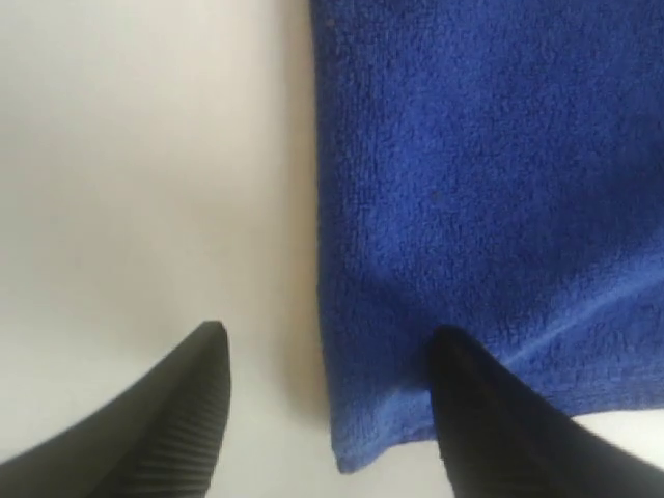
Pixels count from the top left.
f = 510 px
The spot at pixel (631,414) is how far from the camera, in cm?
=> 15.3 cm, roughly.
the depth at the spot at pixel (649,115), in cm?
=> Looks like 13.8 cm.
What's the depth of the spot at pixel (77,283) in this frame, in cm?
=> 12.5 cm, roughly.
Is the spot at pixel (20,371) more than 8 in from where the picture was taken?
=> No
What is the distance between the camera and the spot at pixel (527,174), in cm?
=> Approximately 13.5 cm.
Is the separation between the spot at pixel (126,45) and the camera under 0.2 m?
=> Yes
